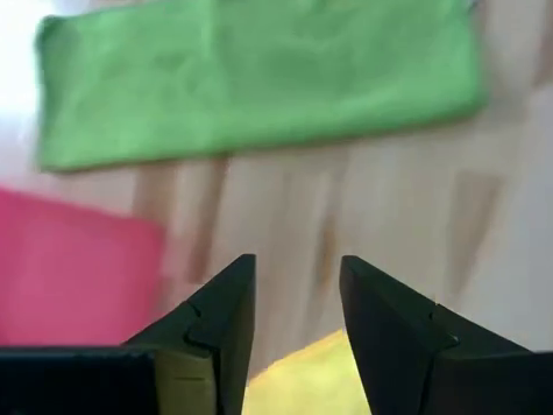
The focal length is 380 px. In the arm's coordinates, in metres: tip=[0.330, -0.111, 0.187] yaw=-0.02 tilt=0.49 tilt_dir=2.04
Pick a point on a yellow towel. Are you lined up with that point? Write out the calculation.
Yellow towel: at (303, 368)
Going straight down, the gripper lands at: (346, 251)
Gap right in the image ~ -0.035 m
Gap up in the image ~ -0.095 m
Image right, in the arm's axes = (cos(yaw), sin(yaw)) = (cos(-0.02), sin(-0.02)) = (1.000, -0.020)
Image up, in the arm's axes = (-sin(yaw), cos(yaw)) = (0.020, 1.000)
Move = gap right * image right + gap up * image up = -0.035 * (1.000, -0.020) + (-0.095) * (0.020, 1.000) = (-0.037, -0.094) m
Goal = tip + move = (0.330, -0.111) + (-0.037, -0.094) = (0.293, -0.205) m
Distance to move = sqrt((-0.037)**2 + (-0.094)**2) = 0.101 m
Lined up (within 0.02 m)? 0.101 >= 0.02, so no
